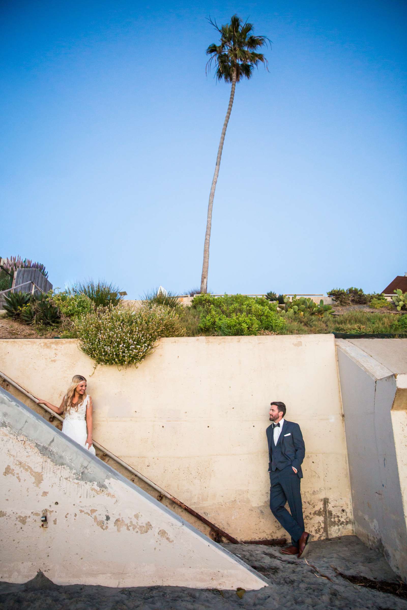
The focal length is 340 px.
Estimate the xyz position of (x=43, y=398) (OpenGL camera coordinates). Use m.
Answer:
(-2.56, -1.49, -5.42)

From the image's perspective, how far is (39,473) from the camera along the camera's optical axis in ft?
9.97

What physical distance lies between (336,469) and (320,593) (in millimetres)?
2068

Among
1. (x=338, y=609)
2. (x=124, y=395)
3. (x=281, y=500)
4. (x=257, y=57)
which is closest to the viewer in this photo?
(x=338, y=609)

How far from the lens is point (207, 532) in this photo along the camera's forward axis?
461 centimetres

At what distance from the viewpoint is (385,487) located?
3957 mm

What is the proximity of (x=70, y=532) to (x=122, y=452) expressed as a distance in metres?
2.11

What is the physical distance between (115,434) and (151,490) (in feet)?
3.23

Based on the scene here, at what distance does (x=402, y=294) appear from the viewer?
42.7 feet

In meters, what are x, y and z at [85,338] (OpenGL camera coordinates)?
(-2.00, -0.57, -5.73)

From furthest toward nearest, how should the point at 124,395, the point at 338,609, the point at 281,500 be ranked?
the point at 124,395 > the point at 281,500 > the point at 338,609

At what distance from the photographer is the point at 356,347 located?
5488 mm

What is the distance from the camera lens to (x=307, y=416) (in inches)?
207

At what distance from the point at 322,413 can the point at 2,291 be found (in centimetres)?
784

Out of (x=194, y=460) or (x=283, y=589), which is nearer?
(x=283, y=589)

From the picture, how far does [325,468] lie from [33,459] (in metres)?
4.00

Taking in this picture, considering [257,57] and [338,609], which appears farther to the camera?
[257,57]

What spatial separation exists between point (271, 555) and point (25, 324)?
672cm

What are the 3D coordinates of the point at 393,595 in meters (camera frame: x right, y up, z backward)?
(1.79, -2.74, -3.20)

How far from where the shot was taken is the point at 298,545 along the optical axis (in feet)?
13.6

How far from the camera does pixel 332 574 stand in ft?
11.6

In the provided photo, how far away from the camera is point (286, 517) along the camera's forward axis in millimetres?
4215

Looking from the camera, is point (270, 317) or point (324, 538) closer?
point (324, 538)
